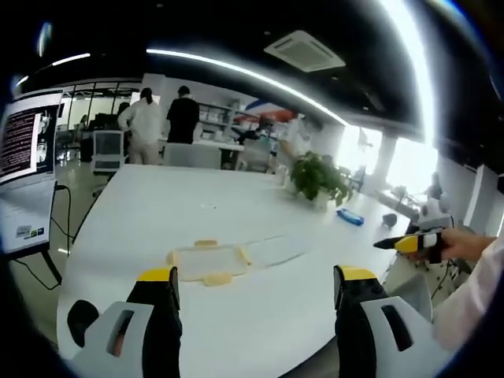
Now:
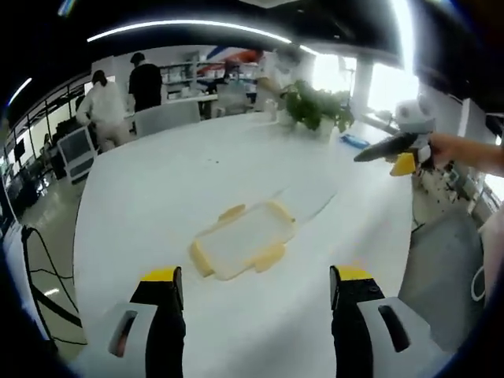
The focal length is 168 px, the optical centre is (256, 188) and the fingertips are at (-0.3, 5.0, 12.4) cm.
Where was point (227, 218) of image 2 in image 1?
[201, 246]
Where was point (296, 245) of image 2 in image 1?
[243, 280]
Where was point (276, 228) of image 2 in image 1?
[232, 264]
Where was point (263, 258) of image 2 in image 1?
[211, 278]
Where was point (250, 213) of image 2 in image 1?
[219, 249]
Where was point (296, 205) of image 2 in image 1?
[260, 255]
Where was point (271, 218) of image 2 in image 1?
[232, 257]
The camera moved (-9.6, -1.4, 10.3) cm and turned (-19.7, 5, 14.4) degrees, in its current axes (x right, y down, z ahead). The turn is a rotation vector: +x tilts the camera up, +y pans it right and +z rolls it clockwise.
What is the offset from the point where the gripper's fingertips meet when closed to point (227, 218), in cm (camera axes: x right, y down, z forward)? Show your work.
Same point in image 1: (201, 246)
Lens distortion: too large to triangulate
Depth by eye ≈ 31.7 cm
Right of the camera = (x - centre x) × depth / focal length = (227 - 256) × 31.7 / 168 = -5.5 cm
Down from the camera = (y - centre y) × depth / focal length = (218 - 188) × 31.7 / 168 = 5.7 cm
Offset = (right, down, depth) - fingertips = (-5.5, 5.7, 31.7) - (-0.3, 5.0, 12.4) = (-5.2, 0.7, 19.3) cm
Is that point where the fingertips would close? no
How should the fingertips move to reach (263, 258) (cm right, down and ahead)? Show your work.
Same point in image 1: (211, 278)
Lens distortion: large, but it has little effect on this depth
Corrected for the turn = (211, 278) rotated by (19.7, -5, -14.4) degrees = (216, 223)
Parallax in x = 216 - 263 = -47 px
Pixels from centre = 216 - 256 = -40 px
Depth = (focal length × move right - pixels from centre × move ahead) / parallax = (168 × (-9.6) - (-40) × 10.3) / (-47) = (-1612.8 - (-412)) / (-47) = -1200.8 / (-47) = 25.5 cm
Right of the camera ≈ 1.1 cm
Down from the camera ≈ 11.3 cm
Offset = (right, down, depth) - fingertips = (1.1, 11.3, 25.5) - (-0.3, 5.0, 12.4) = (1.4, 6.3, 13.1) cm
Is that point where the fingertips would close? no
